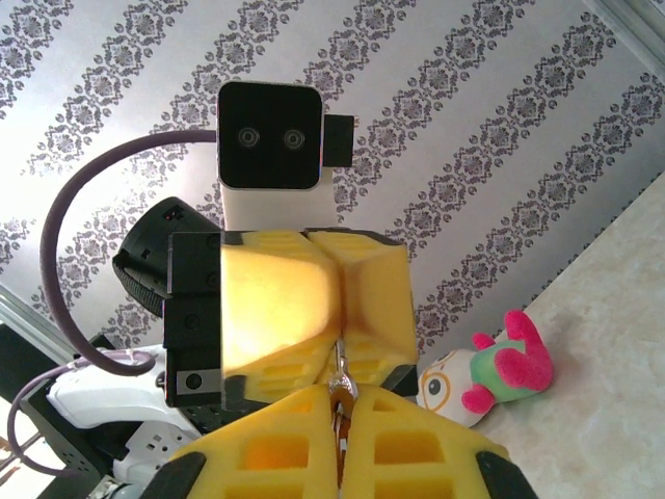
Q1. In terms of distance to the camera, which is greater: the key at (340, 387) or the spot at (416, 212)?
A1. The farther one is the spot at (416, 212).

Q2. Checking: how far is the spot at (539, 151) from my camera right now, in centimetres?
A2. 65.6 centimetres, roughly.

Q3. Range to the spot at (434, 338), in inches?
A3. 28.5 inches.

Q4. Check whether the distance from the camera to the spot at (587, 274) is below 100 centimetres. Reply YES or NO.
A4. YES

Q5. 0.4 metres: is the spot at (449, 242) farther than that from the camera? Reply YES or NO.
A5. YES

